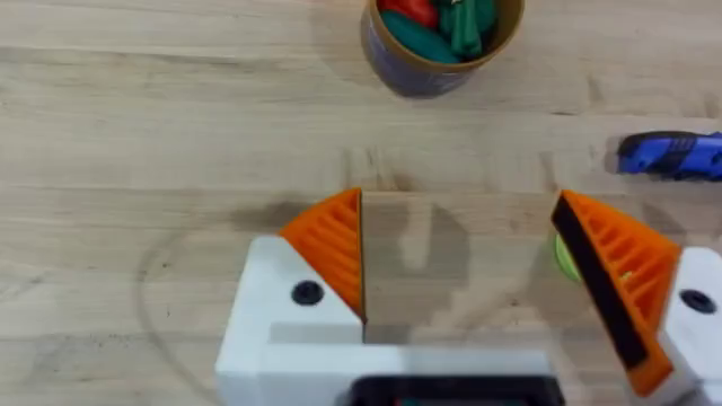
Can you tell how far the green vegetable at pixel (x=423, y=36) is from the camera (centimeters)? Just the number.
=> 36.9
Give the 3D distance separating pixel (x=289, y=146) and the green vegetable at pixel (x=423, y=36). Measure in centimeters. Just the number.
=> 16.8
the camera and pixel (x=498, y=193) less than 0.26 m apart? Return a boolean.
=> false
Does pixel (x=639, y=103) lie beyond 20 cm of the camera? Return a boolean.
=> true
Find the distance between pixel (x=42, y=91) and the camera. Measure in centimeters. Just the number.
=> 40.2
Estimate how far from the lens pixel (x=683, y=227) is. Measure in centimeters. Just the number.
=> 47.3
